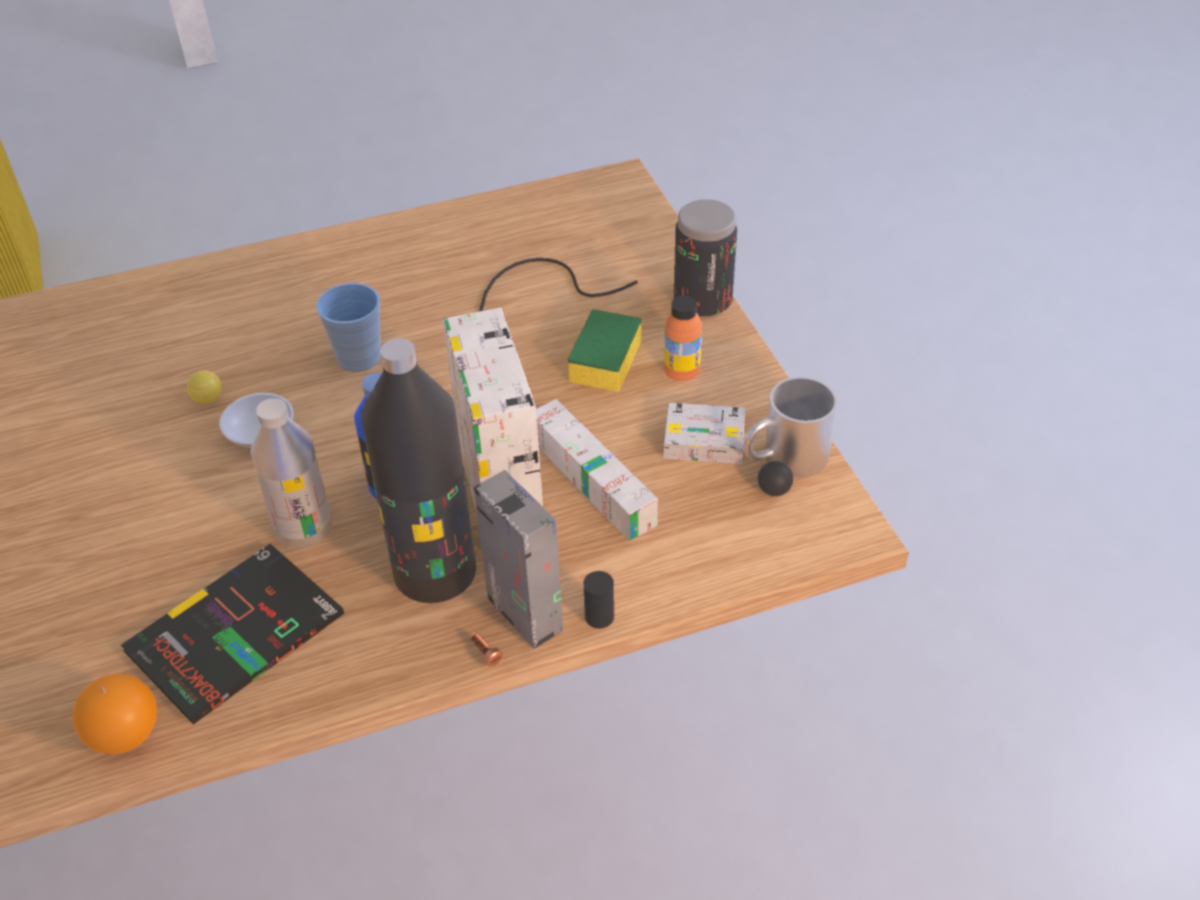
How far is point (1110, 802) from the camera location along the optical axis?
200.4 cm

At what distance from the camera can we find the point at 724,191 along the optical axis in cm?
312.7

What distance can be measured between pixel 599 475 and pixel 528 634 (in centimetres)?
20.5

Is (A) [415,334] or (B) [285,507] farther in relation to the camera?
(A) [415,334]

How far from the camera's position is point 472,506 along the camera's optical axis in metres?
1.468

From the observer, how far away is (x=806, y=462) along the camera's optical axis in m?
1.473

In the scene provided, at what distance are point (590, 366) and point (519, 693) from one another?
30.53 inches

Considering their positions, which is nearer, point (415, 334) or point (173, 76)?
point (415, 334)

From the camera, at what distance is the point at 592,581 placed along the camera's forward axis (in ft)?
4.332

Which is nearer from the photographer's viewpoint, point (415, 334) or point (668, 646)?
point (415, 334)

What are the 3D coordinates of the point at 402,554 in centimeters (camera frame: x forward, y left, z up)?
(132.7, 19.7, -10.4)

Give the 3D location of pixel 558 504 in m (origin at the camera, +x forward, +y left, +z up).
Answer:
(1.468, 0.046, -0.060)

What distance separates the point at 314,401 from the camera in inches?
62.64

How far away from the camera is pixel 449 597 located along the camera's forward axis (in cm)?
137.5

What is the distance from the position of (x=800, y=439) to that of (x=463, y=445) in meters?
0.368

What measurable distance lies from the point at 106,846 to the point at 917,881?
119.9cm

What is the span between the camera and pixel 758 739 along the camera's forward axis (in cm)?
209.1
